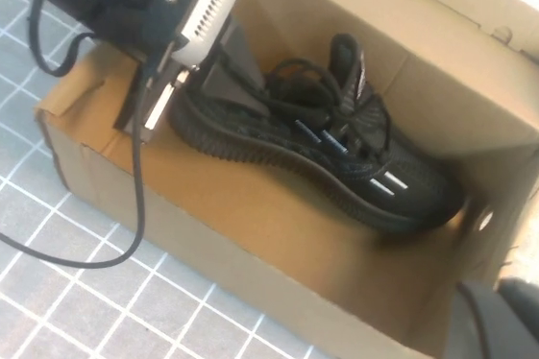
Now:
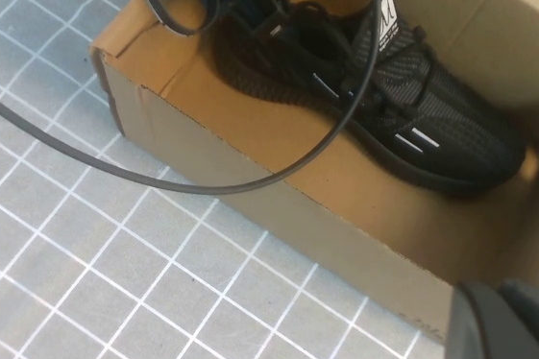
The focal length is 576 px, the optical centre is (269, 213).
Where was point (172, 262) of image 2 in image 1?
[125, 313]
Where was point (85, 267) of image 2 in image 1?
[40, 322]
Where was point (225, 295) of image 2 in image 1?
[179, 343]
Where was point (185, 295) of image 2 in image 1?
[140, 345]
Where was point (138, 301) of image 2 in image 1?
[92, 354]
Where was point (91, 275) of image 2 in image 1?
[45, 329]
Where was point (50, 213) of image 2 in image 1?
[3, 270]
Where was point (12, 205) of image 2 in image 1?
out of view
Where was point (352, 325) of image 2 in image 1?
out of view
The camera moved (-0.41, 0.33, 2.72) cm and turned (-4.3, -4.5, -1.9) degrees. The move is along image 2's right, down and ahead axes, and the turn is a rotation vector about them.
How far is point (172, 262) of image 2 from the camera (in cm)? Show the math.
In image 1: (125, 313)
Lens distortion: small
With the camera's turn undone = (125, 313) rotated by (4.3, 4.5, 1.9) degrees = (171, 264)
Shift in y = 264 - 262 = 2 px, too small to triangulate
Depth by eye ≈ 45.1 cm
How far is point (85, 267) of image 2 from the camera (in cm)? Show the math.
In image 1: (40, 322)
Lens distortion: small
With the camera's turn undone = (40, 322) rotated by (4.3, 4.5, 1.9) degrees = (90, 269)
Shift in x = 90 - 85 = 5 px, too small to triangulate
Depth by eye ≈ 44.3 cm
